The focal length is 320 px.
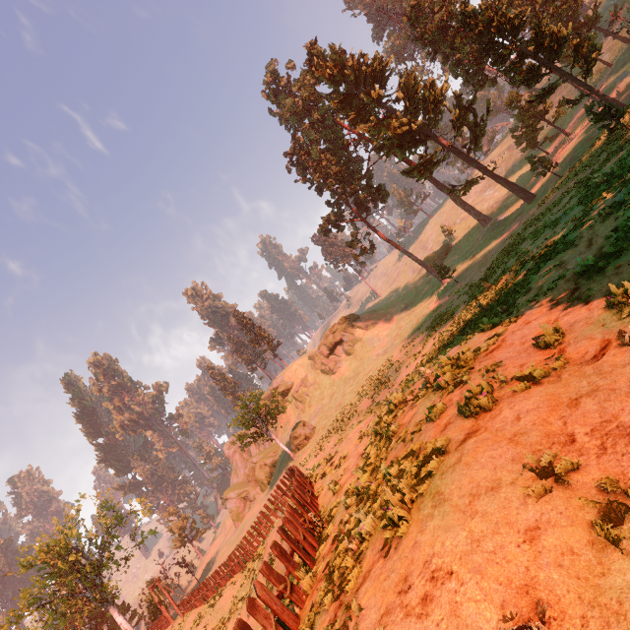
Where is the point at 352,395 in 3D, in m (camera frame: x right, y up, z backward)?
(4.62, -9.78, -38.41)

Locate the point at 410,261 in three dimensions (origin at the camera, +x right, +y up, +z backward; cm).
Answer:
(2260, 1264, -7419)

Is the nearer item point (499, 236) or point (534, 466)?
point (534, 466)

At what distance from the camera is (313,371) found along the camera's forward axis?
180ft

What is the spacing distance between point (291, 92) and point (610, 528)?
6417cm

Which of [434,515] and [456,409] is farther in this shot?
[456,409]

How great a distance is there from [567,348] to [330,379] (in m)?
45.5

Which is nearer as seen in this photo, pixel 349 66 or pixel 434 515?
pixel 434 515

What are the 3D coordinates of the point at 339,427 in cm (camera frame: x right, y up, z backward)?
(259, -1210, -3381)

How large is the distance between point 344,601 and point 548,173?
43.5m

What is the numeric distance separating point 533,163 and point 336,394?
35.3m

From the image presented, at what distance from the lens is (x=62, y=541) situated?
30938 millimetres

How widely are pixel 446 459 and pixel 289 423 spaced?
167 feet

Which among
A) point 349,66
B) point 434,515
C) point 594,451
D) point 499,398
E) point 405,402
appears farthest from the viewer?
point 349,66

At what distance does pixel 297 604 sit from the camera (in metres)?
7.07

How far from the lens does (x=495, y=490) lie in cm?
439

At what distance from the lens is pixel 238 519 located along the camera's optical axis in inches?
1932

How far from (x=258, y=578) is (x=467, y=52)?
47.5 meters

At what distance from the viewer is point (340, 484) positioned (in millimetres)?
11258

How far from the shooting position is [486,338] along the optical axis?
34.6 ft

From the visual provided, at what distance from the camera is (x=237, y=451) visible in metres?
64.5

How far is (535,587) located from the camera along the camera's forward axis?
3234 millimetres

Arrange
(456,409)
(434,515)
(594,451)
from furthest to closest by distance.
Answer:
(456,409) → (434,515) → (594,451)
